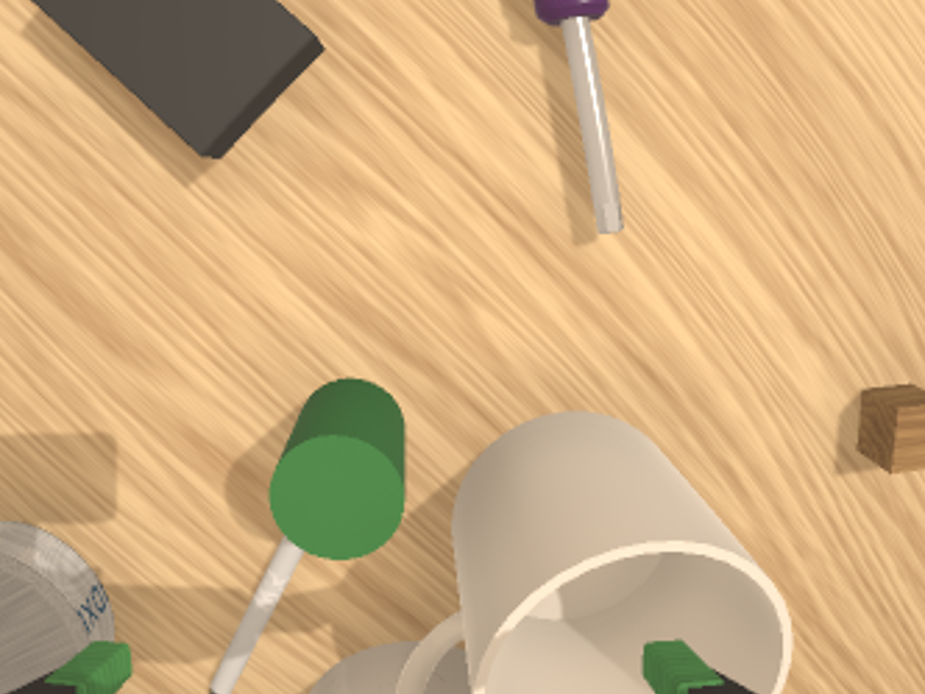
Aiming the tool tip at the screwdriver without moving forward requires 5.5 centimeters right and 17.8 centimeters up.
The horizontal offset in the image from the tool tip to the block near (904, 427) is 19.4 centimeters right.
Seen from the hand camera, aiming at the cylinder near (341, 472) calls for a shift up.
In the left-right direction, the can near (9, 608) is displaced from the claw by 15.5 centimeters left.
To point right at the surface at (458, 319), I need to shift 2.0 centimeters right and 8.0 centimeters up.
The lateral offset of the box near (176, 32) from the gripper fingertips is 6.9 centimeters left.
